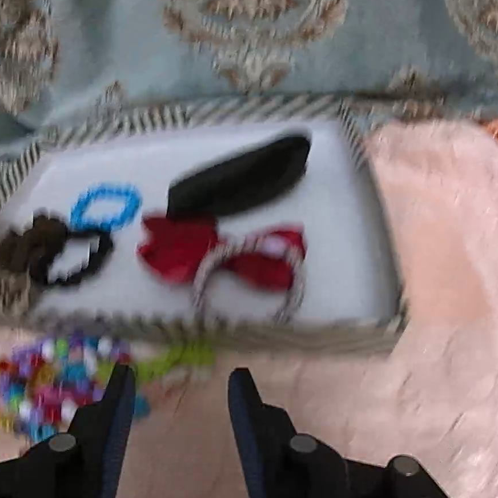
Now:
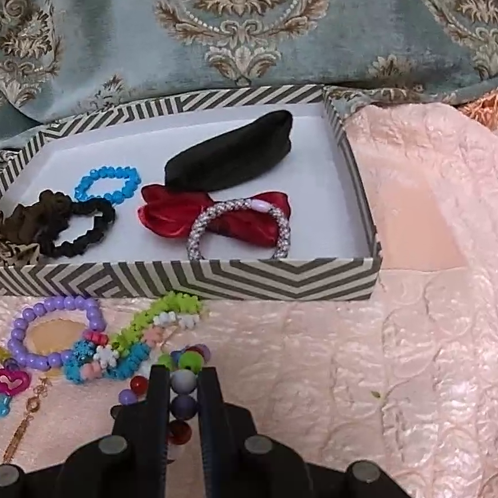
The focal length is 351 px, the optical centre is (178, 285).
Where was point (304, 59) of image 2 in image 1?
[319, 69]
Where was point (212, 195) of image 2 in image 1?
[220, 224]
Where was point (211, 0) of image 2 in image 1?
[220, 4]
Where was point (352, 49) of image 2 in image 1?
[371, 60]
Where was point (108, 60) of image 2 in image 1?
[110, 66]
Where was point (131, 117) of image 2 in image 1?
[132, 132]
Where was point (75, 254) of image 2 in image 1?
[69, 287]
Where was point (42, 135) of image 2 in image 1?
[39, 147]
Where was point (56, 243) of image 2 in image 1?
[50, 273]
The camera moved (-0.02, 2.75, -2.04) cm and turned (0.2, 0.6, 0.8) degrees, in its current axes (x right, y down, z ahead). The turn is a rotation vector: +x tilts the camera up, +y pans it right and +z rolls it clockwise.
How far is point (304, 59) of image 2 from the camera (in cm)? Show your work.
Match in image 1: (319, 69)
Lens distortion: too large to triangulate
Estimated depth ≈ 30.2 cm
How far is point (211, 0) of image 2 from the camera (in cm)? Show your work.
Match in image 1: (220, 4)
Lens distortion: too large to triangulate
Estimated depth ≈ 30.0 cm
